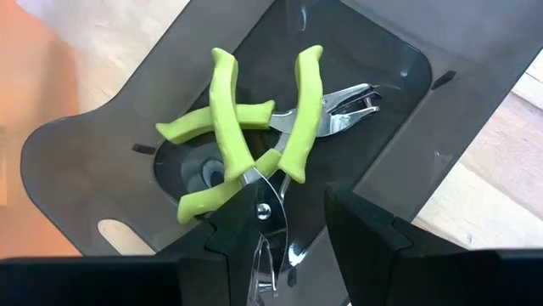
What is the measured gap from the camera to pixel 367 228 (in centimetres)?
6.9

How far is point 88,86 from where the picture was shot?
0.21 metres

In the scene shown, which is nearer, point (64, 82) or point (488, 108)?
point (488, 108)

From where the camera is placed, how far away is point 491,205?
6.40 inches

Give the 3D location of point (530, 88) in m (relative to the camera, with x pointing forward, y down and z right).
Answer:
(0.167, -0.037, 0.159)

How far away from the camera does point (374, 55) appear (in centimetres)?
18.2

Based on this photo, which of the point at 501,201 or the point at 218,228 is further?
the point at 501,201

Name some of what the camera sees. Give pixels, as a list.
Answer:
- black tray (110, 170)

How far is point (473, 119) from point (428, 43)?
0.06 m

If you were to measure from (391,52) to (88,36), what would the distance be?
227 millimetres

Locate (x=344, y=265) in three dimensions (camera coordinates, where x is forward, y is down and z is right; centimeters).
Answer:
(8.7, 3.6, 2.4)

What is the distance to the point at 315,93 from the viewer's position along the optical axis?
0.15 meters

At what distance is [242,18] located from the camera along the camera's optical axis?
0.20m

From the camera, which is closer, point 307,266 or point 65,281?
point 65,281

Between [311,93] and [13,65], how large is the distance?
0.559 feet

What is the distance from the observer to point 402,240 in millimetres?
62

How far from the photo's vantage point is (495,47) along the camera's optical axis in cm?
17.2
